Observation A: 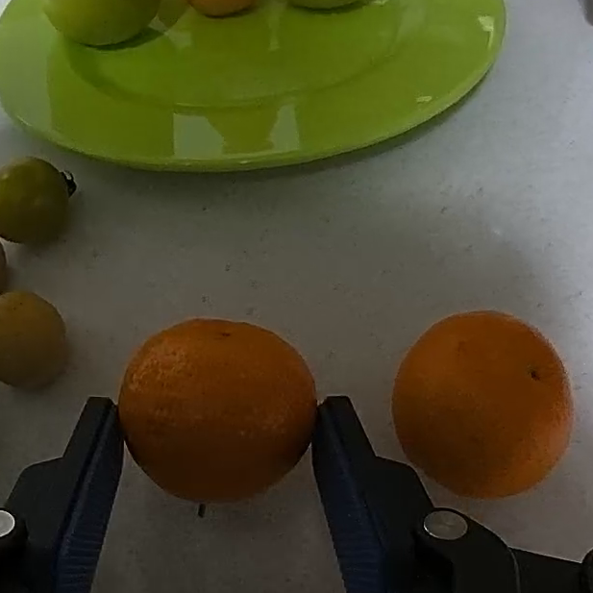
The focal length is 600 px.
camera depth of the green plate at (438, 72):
18.5 centimeters.
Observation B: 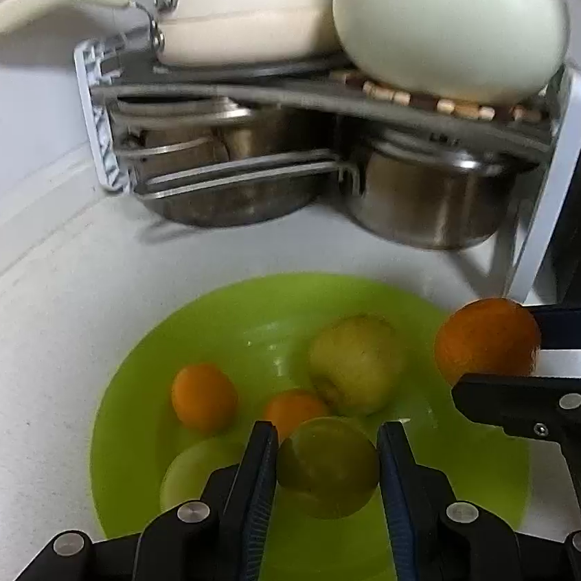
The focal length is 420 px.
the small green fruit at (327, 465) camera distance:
10.7 centimeters.
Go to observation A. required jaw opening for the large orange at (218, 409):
3.8 centimeters.
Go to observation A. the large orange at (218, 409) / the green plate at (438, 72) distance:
14.2 centimeters.
